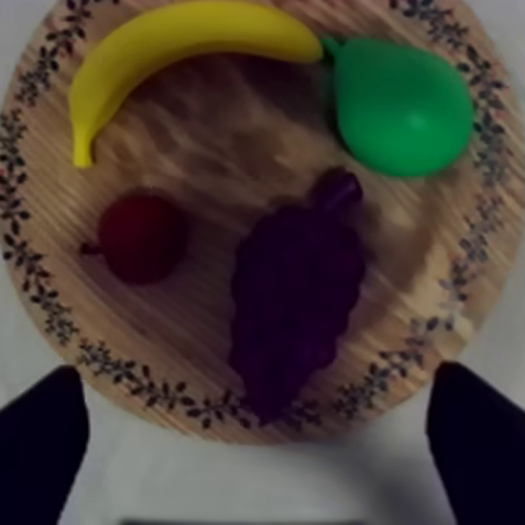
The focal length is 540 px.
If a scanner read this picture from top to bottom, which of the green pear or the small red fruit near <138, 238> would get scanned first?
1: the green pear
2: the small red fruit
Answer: 1: the green pear
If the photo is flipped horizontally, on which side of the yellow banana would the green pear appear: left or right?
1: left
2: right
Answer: 1: left
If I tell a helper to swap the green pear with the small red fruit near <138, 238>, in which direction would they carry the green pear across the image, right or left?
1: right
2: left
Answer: 2: left
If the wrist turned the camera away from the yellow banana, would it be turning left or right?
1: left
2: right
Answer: 2: right
